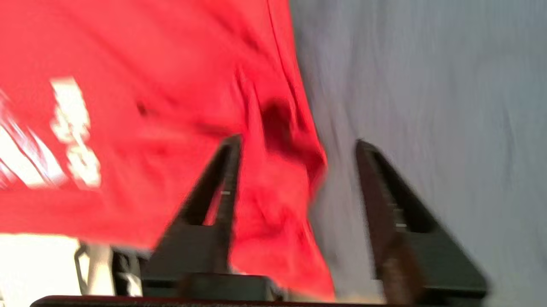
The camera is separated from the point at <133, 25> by twenty-one centimetres.
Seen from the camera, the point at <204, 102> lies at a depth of twenty-two centimetres.
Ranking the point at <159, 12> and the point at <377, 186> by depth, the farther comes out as the point at <159, 12>.
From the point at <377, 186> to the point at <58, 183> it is thirty centimetres.
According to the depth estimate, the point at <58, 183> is twenty-six centimetres from the camera.
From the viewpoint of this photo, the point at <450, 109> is nineteen centimetres away.
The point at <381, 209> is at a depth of nine centimetres.
